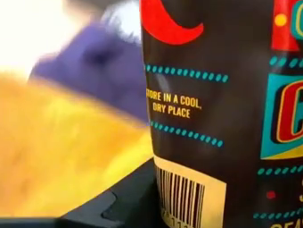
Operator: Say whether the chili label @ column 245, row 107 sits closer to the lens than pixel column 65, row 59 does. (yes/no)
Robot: Yes.
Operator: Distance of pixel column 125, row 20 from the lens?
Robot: 0.257 metres.
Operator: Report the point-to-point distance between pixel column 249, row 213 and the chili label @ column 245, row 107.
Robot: 0.026 metres.
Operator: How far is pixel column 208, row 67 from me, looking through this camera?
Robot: 0.060 metres.
